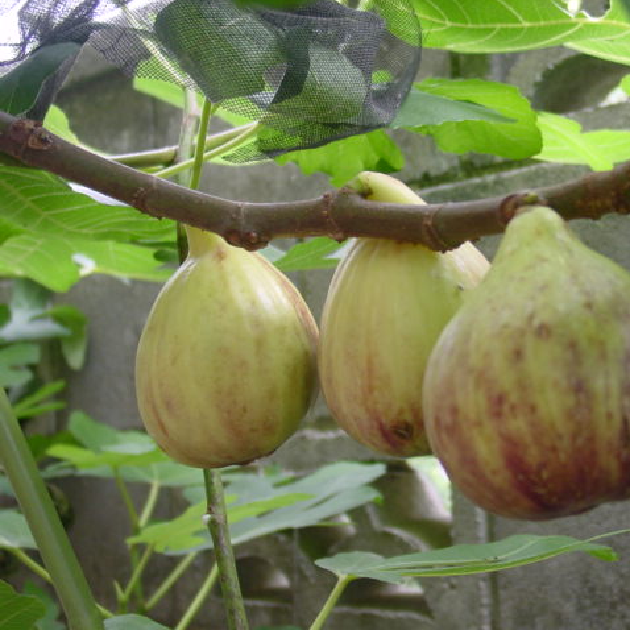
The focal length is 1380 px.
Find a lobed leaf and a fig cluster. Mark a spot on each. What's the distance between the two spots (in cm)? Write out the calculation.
Lobed leaf: at (464, 556), depth ≈ 51.8 cm
Fig cluster: at (432, 363), depth ≈ 32.2 cm
Offset in the image plane ≈ 8.1 cm
Depth offset = 51.8 - 32.2 = 19.6 cm
Total distance = √(offset in the image plane² + depth offset²) = √(8.1² + 19.6²) = 21.2 cm
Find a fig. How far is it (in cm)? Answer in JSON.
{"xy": [558, 381], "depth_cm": 30.4}
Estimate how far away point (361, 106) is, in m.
0.43
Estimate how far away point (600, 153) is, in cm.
63.1
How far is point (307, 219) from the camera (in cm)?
36.7
